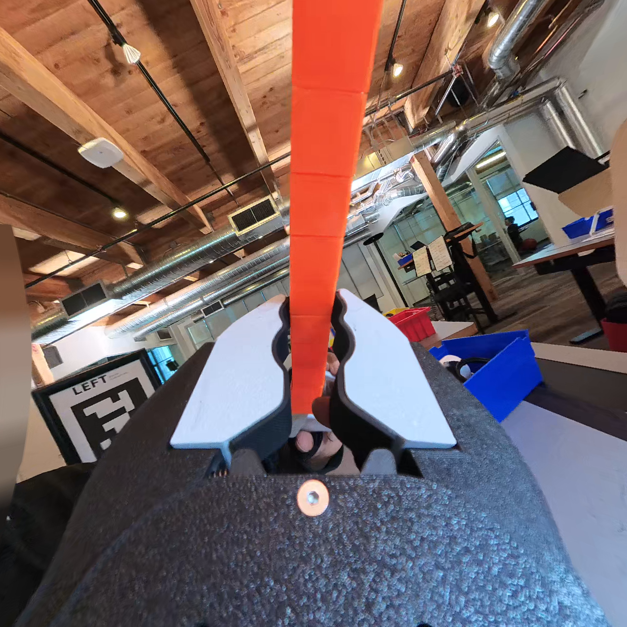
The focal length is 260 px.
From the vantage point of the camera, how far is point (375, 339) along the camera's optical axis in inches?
3.73

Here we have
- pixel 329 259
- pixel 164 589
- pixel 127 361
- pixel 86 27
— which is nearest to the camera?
pixel 164 589

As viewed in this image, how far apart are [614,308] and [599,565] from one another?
182.0cm

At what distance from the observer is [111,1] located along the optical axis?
170.4cm

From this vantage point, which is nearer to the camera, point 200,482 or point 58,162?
point 200,482

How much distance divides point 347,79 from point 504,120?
5529 mm

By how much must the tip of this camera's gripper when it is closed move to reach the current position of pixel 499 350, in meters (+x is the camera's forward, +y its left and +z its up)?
(0.424, -0.402, -0.088)

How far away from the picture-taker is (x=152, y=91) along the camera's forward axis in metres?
2.308

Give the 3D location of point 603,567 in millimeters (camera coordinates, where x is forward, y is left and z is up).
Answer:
(227, -250, -219)

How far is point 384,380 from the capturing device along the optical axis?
79 millimetres

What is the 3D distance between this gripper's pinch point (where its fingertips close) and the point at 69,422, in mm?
796

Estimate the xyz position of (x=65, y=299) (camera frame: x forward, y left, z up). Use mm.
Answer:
(3715, 3502, 196)

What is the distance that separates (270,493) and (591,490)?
16.62 inches

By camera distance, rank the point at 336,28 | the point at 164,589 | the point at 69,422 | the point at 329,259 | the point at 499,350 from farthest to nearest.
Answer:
1. the point at 69,422
2. the point at 499,350
3. the point at 329,259
4. the point at 336,28
5. the point at 164,589

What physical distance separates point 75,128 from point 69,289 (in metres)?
3.226

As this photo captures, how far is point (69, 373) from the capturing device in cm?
451.1

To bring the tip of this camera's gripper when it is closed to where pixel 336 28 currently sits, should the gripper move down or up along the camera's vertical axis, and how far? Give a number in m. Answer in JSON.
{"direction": "up", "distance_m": 0.060}

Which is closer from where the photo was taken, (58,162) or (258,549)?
(258,549)

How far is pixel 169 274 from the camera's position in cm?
395.8

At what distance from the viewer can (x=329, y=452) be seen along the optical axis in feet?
0.814

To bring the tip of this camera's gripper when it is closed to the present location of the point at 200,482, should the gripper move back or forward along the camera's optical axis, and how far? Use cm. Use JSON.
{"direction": "back", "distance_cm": 8.9}

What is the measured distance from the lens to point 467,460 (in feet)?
0.193

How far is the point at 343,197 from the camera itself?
0.286 feet

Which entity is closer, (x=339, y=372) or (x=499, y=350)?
(x=339, y=372)

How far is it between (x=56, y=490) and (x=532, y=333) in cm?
324.3

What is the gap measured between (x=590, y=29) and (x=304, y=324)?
19.100 feet

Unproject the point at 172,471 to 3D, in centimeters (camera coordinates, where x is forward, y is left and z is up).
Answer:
(5.7, 3.1, -3.4)
